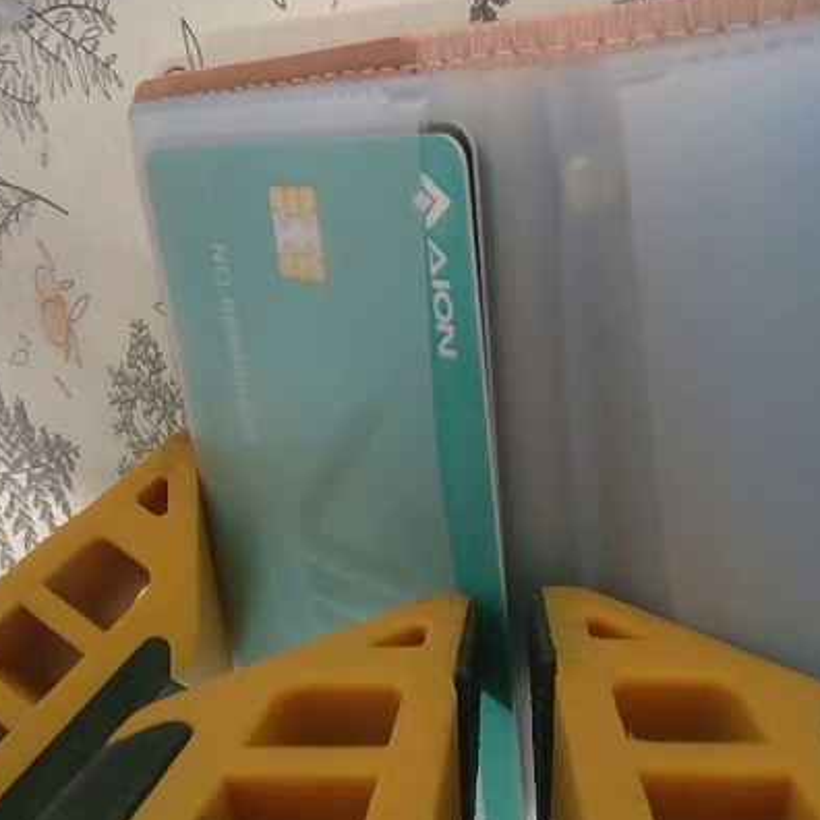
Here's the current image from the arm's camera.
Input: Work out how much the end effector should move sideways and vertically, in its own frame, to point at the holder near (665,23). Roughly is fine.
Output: 1 cm right; 6 cm up
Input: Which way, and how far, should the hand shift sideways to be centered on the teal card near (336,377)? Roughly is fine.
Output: 2 cm left
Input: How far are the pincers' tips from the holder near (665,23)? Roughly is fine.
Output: approx. 7 cm
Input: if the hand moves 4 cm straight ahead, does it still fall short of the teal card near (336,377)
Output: no
